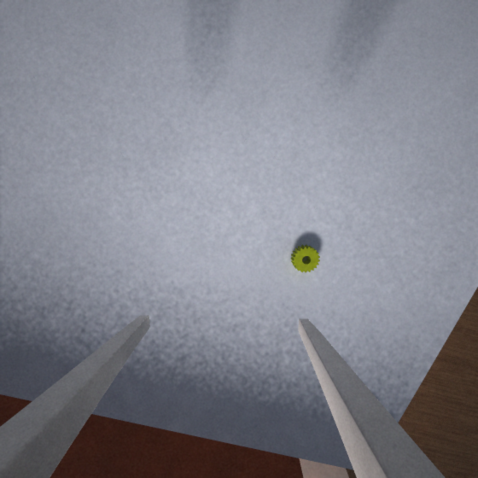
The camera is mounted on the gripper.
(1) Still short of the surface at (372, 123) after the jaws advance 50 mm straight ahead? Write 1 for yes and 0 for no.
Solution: 1
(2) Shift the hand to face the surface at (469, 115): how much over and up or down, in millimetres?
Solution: Right: 226 mm and up: 154 mm
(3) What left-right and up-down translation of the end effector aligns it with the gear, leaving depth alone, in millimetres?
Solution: Right: 83 mm and up: 10 mm
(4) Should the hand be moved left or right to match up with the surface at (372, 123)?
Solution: Right
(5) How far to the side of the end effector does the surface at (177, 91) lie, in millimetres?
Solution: Left: 50 mm
